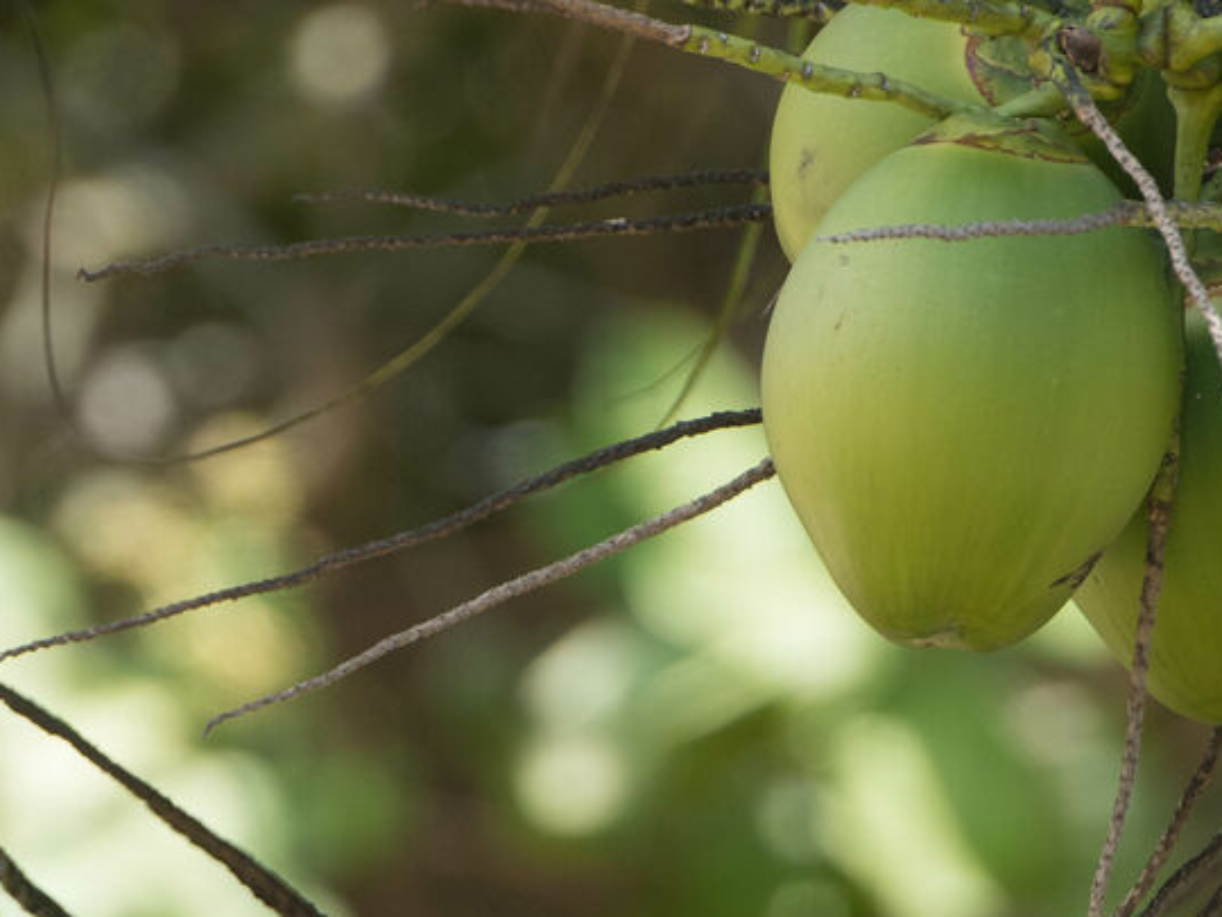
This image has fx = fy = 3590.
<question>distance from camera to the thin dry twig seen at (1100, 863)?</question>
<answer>about 1181 mm</answer>
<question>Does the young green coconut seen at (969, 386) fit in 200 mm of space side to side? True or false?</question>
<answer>true</answer>
